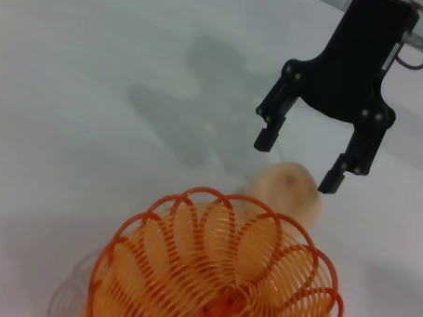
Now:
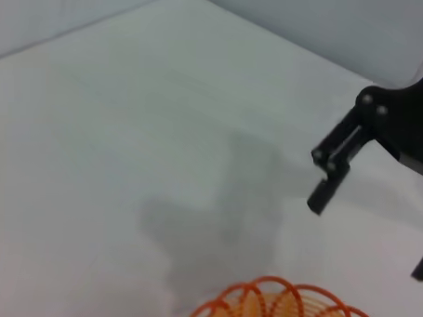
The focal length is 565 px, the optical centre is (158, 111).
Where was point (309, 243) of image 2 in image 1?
[243, 155]
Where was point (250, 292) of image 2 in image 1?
[181, 203]
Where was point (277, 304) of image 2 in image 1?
[208, 214]
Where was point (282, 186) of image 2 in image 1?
[218, 101]
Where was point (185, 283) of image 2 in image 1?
[118, 198]
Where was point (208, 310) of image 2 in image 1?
[139, 222]
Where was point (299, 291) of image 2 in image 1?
[231, 201]
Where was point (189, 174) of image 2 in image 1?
[124, 91]
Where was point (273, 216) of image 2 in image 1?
[209, 130]
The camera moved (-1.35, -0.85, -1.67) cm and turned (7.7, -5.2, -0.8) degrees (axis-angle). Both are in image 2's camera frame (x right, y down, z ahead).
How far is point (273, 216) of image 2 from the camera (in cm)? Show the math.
Same point in image 1: (209, 130)
Lens distortion: small
Corrected for the turn = (209, 130) rotated by (-7.7, 5.2, 0.8) degrees = (262, 209)
Parallax in x = 262 - 273 = -11 px
Pixels from centre = 262 - 158 = 104 px
Depth = (focal length * move right - pixels from centre * move ahead) / parallax = (565 * (-1.35) - 104 * (-1.67)) / (-11) = (-762.75 - (-173.68)) / (-11) = -589.07 / (-11) = 53.6 cm
